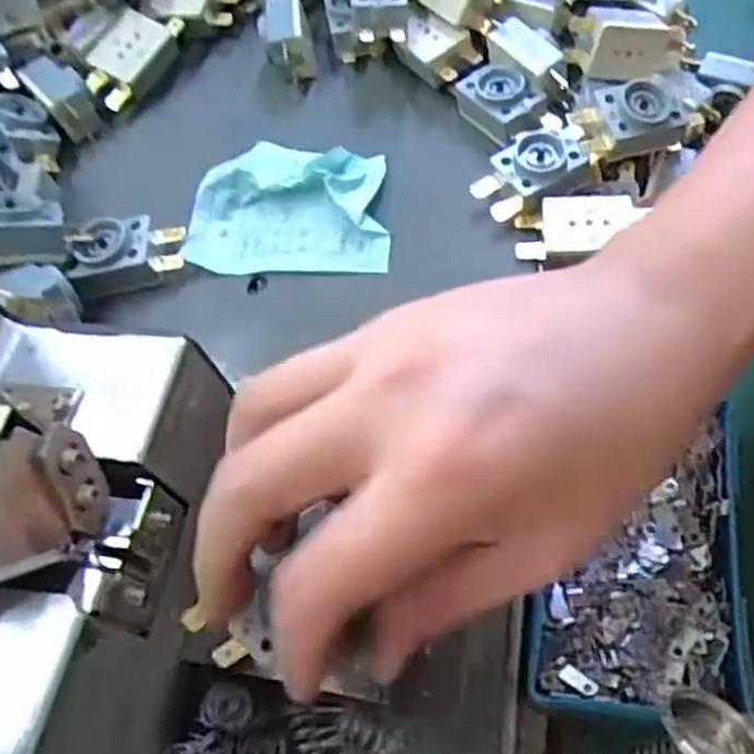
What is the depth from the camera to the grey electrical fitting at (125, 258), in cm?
33.7
